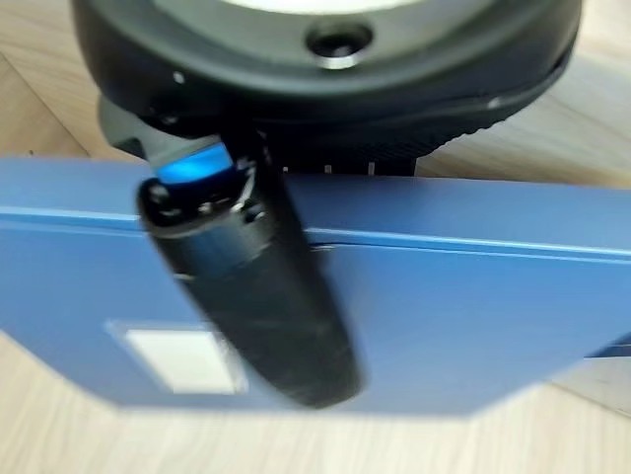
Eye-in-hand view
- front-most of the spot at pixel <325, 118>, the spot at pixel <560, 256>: The spot at pixel <325, 118>
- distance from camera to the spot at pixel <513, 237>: 9 cm
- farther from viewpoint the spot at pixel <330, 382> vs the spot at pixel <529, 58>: The spot at pixel <330, 382>
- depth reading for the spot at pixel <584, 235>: 9 cm
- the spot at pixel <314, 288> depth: 7 cm
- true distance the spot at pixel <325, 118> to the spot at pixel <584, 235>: 9 cm
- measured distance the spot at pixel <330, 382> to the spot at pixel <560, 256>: 8 cm
